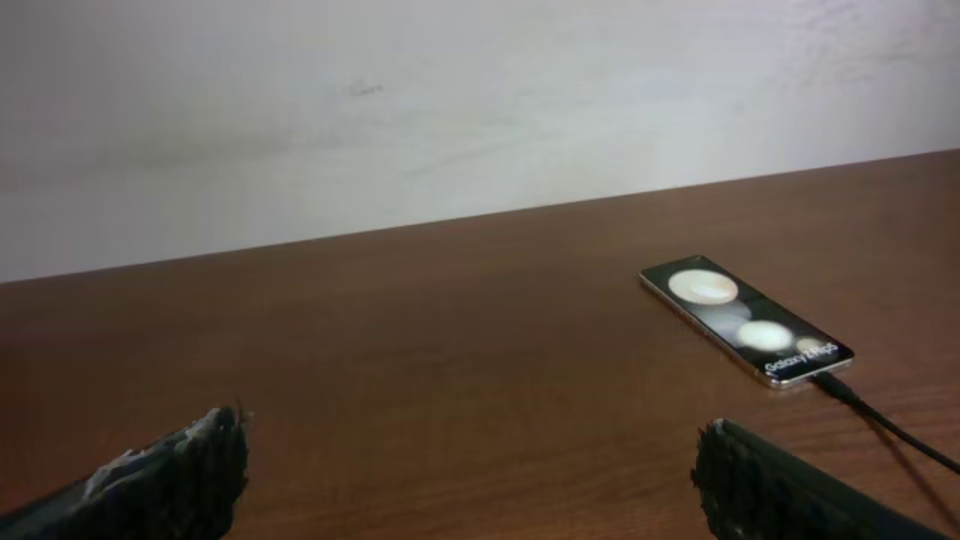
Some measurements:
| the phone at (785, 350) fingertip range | 33.7 cm |
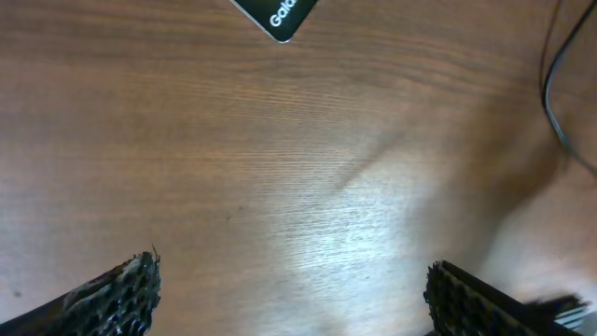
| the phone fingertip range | 16.3 cm |
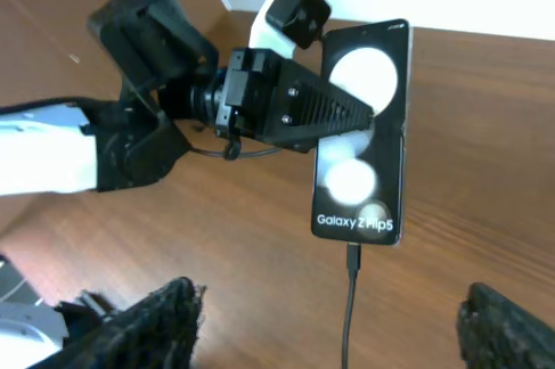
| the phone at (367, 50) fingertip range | 21.9 cm |
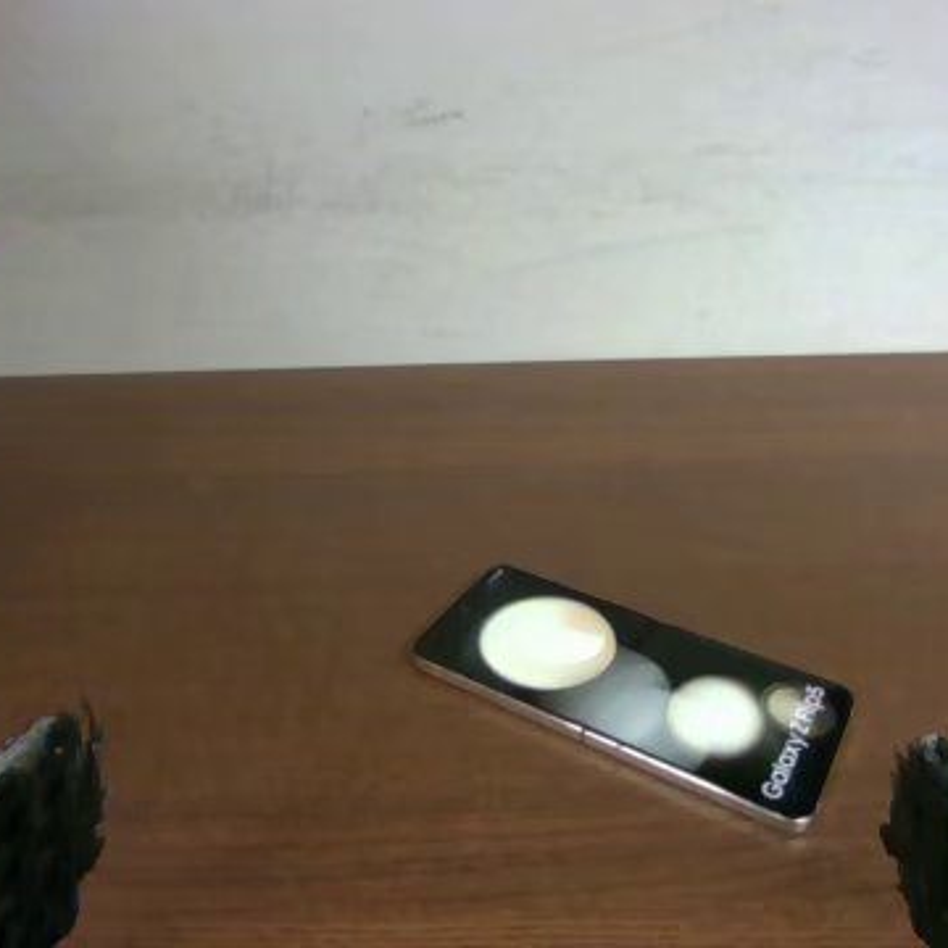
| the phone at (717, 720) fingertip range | 24.2 cm |
